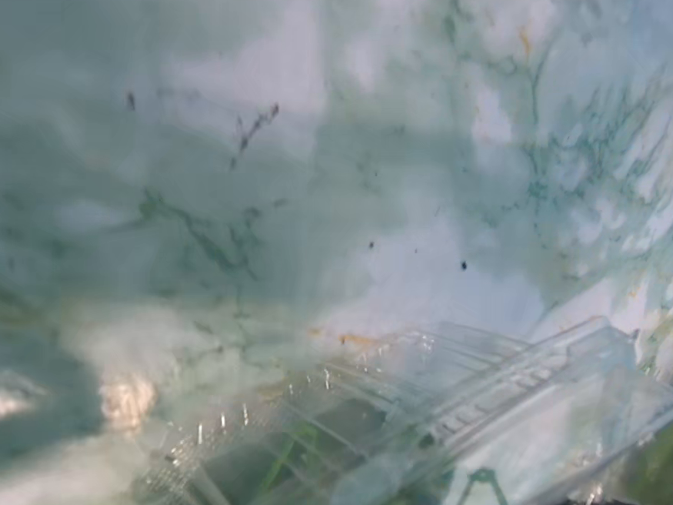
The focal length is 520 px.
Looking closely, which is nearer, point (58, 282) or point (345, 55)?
point (58, 282)

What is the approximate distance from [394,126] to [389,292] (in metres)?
0.043

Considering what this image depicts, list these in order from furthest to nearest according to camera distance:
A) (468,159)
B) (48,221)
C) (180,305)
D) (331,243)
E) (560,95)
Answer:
(560,95) → (468,159) → (331,243) → (180,305) → (48,221)

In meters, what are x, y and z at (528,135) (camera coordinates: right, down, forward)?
(0.060, -0.034, 0.172)

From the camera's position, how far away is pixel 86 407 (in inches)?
3.88

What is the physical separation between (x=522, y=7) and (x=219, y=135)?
98 mm

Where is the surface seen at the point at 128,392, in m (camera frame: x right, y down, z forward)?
(-0.044, 0.027, 0.103)

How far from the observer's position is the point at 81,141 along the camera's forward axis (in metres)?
0.086

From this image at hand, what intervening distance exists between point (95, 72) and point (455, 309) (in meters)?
0.126

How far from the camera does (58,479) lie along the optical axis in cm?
9.9

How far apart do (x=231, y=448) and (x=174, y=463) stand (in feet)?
0.050

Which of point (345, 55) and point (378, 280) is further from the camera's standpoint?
point (378, 280)

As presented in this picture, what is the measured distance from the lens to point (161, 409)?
0.360 feet

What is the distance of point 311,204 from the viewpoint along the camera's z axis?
121 millimetres

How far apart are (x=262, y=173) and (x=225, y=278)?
23 millimetres

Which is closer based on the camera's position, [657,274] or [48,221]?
[48,221]

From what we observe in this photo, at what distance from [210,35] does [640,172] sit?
0.678ft

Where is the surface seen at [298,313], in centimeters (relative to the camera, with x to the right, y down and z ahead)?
(-1.0, 1.4, 12.8)

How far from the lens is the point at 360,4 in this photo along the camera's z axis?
11.5 centimetres

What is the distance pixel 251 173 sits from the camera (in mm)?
109

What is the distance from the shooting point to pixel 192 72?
0.095 metres

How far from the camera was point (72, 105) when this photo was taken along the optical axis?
0.084 meters

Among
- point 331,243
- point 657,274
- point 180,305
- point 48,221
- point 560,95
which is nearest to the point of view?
point 48,221
